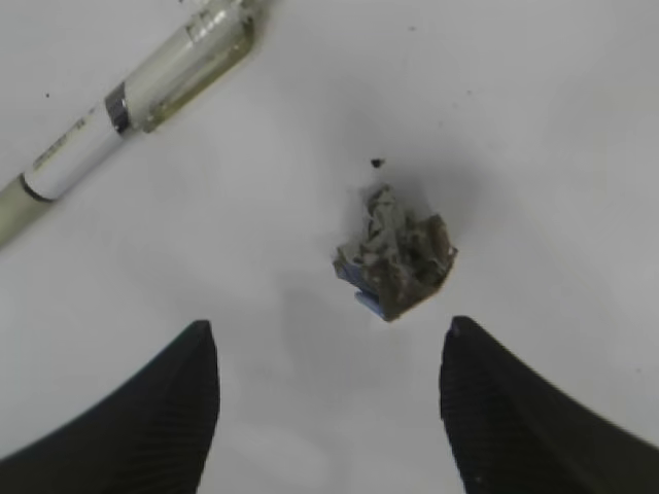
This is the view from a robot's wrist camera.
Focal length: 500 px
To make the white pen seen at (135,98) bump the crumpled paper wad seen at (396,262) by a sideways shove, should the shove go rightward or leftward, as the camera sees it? rightward
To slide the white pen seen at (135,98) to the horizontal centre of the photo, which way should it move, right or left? right
